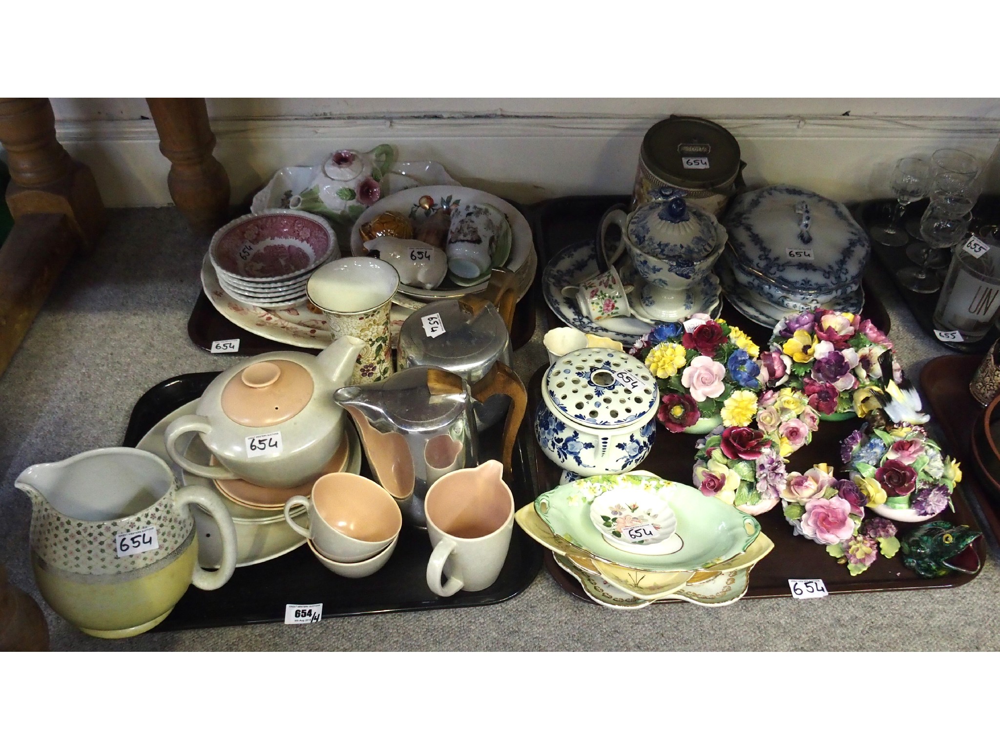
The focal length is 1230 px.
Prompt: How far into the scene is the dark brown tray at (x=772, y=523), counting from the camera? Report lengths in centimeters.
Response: 129.7 cm

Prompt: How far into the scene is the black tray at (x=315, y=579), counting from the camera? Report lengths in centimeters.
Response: 123.8 cm

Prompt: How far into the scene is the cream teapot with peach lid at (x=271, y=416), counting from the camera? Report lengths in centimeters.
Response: 117.8 cm

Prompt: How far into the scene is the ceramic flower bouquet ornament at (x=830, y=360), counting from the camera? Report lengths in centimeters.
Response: 132.4 cm

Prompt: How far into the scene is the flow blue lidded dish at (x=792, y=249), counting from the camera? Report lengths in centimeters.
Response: 147.1 cm

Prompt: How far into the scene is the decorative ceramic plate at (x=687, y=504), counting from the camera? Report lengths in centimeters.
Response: 121.8 cm

